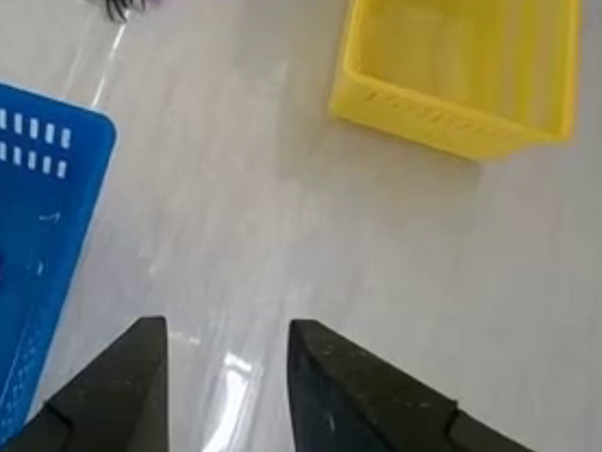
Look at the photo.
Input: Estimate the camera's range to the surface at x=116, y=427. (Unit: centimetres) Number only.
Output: 6.8
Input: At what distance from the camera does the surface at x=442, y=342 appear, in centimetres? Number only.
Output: 36.4
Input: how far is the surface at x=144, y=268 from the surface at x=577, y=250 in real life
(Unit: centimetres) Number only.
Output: 23.2
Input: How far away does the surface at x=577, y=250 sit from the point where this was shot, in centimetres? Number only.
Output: 40.7
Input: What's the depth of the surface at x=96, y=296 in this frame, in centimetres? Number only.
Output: 31.3
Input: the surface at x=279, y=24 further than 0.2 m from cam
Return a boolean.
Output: True
